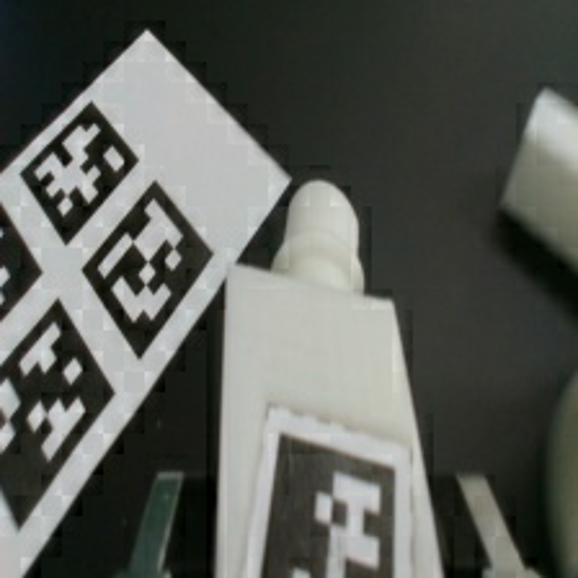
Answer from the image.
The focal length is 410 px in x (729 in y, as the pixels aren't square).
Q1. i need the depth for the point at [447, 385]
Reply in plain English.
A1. The point at [447, 385] sits about 193 mm away.

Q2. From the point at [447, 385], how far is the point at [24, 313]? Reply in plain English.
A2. Somewhere around 207 mm.

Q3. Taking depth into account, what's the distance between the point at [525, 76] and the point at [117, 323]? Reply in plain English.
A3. Estimated: 266 mm.

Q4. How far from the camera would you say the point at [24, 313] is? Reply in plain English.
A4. About 202 mm.

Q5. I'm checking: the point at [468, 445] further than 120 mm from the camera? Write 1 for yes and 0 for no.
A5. 1

